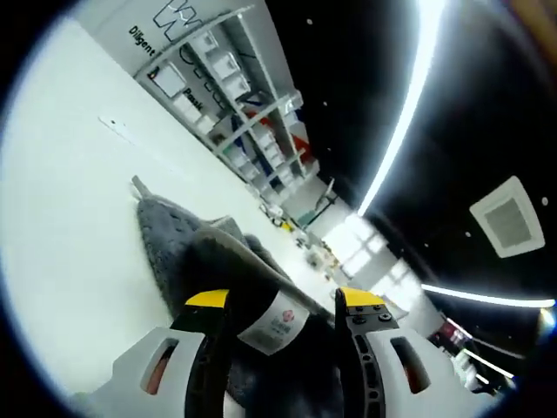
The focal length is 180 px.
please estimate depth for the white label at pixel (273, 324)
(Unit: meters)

The camera is 0.107 meters from the white label at pixel (273, 324).

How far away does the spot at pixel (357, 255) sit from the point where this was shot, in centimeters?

That's 572.0 centimeters.

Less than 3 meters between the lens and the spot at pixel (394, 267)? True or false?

False.

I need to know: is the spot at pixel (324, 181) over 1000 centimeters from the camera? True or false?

False.

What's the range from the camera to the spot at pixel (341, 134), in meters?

The depth is 3.466 meters.

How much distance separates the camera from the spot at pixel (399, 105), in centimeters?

The spot at pixel (399, 105) sits about 181.2 centimeters away.

